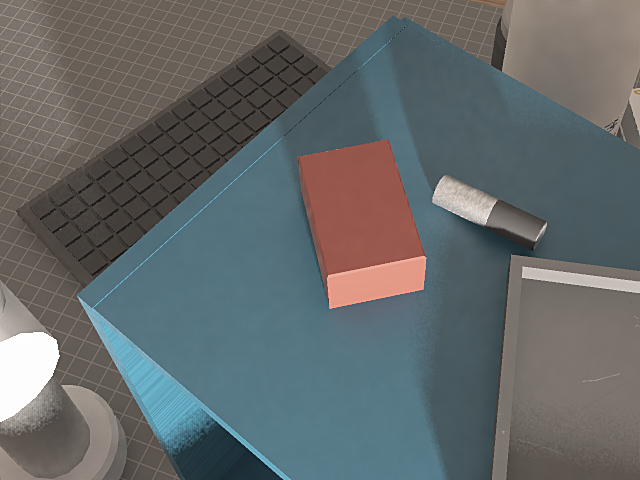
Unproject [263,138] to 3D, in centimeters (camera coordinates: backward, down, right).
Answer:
(-44.4, -4.9, -2.7)

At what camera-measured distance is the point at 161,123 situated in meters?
0.82

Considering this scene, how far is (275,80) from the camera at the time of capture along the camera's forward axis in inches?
32.95

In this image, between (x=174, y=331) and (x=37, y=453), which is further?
(x=37, y=453)

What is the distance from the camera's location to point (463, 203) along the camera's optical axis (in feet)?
1.32

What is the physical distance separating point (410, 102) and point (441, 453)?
17.9cm

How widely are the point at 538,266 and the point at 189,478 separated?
0.31 metres

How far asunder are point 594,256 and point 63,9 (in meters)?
0.69

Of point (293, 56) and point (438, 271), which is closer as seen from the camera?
point (438, 271)

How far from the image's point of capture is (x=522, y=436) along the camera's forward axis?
35.5cm

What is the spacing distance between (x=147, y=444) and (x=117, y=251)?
0.16m

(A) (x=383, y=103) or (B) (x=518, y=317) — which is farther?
(A) (x=383, y=103)

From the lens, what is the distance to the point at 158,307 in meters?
0.40

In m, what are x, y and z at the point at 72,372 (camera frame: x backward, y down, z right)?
(-0.707, 0.102, -0.191)

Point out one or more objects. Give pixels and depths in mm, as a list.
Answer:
- box (361, 224): 382 mm

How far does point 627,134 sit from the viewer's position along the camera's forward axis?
0.79 metres

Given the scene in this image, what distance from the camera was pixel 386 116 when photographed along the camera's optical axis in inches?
17.64

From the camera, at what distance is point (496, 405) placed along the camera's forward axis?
361 mm
